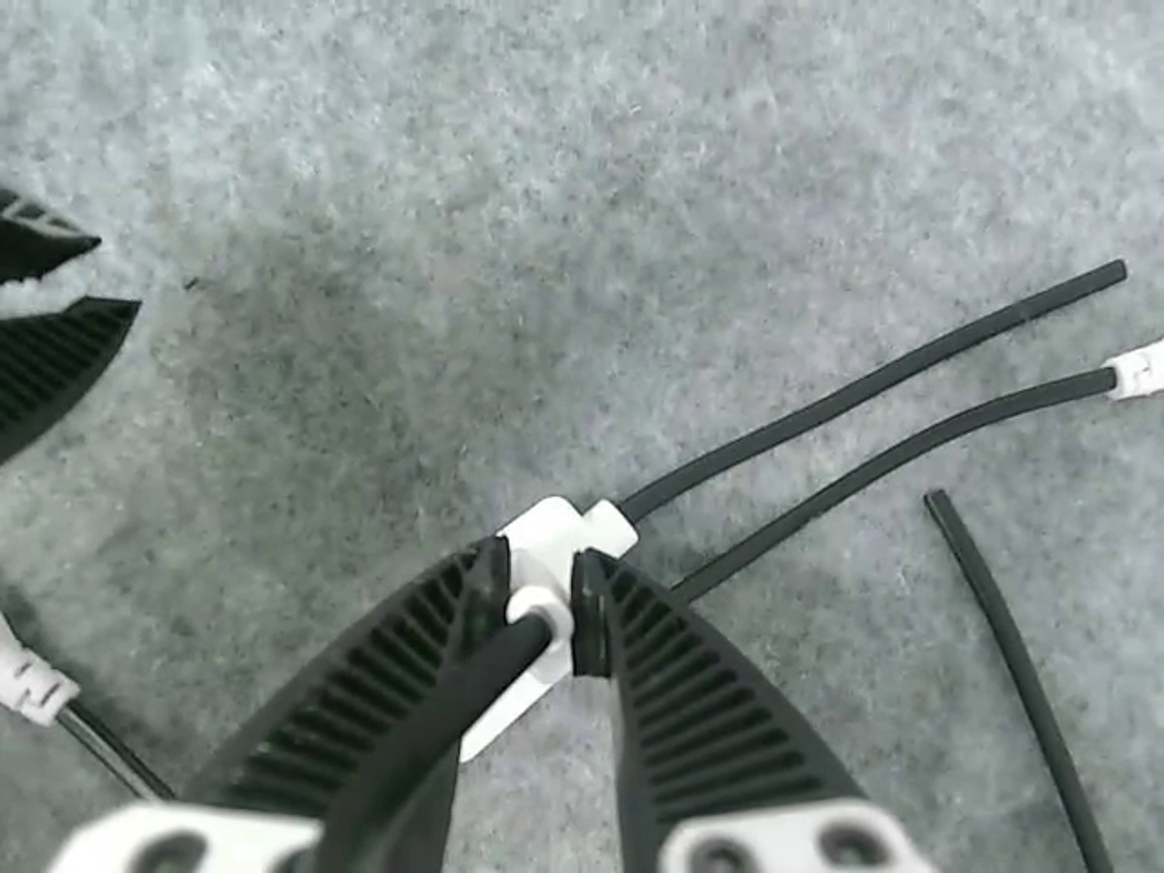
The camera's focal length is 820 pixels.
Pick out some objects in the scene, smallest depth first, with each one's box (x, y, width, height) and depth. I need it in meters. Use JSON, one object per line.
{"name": "black cable", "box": [313, 615, 238, 258], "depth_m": 0.075}
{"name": "black cable", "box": [56, 700, 119, 100], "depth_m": 0.167}
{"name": "black cable", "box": [924, 489, 189, 384], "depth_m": 0.185}
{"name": "black cable", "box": [677, 367, 440, 235], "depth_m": 0.191}

